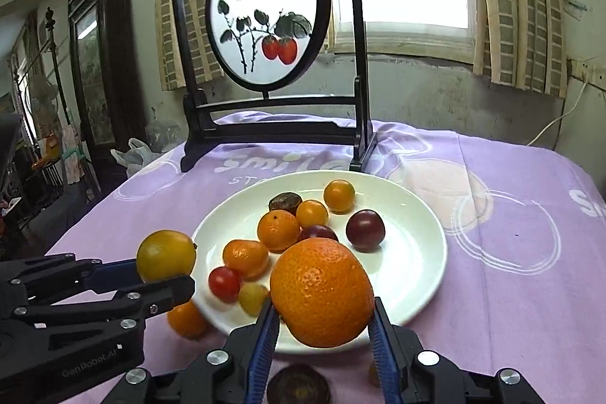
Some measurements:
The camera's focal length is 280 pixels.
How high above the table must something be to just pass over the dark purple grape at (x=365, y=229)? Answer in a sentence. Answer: The top of the dark purple grape at (x=365, y=229) is 3.5 cm above the table.
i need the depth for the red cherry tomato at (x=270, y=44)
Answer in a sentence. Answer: Seen from the camera, the red cherry tomato at (x=270, y=44) lies at a depth of 36.5 cm.
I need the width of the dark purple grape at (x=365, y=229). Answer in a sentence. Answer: The dark purple grape at (x=365, y=229) is roughly 3.8 cm across.
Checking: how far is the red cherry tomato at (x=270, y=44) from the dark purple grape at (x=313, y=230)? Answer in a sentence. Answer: The direct distance between the red cherry tomato at (x=270, y=44) and the dark purple grape at (x=313, y=230) works out to 32.3 cm.
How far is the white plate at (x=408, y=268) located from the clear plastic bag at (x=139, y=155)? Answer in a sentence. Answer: The actual distance between the white plate at (x=408, y=268) and the clear plastic bag at (x=139, y=155) is close to 122.6 cm.
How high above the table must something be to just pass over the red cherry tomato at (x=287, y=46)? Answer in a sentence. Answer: Measured up from the table, the highest point of the red cherry tomato at (x=287, y=46) is at 18.9 cm.
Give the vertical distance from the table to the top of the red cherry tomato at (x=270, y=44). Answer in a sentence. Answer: The top of the red cherry tomato at (x=270, y=44) is 19.8 cm above the table.
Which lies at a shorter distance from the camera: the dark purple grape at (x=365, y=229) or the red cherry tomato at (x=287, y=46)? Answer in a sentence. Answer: Checking the dark purple grape at (x=365, y=229) against the red cherry tomato at (x=287, y=46), the one with less depth is the dark purple grape.
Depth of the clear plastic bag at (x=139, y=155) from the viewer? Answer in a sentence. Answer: In this image, the depth of the clear plastic bag at (x=139, y=155) is roughly 101.2 cm.
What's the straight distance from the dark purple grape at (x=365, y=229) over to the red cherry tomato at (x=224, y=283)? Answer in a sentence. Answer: The Euclidean distance from the dark purple grape at (x=365, y=229) to the red cherry tomato at (x=224, y=283) measures 13.8 cm.
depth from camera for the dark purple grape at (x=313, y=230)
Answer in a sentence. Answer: The dark purple grape at (x=313, y=230) has a depth from the camera of 25.4 cm.
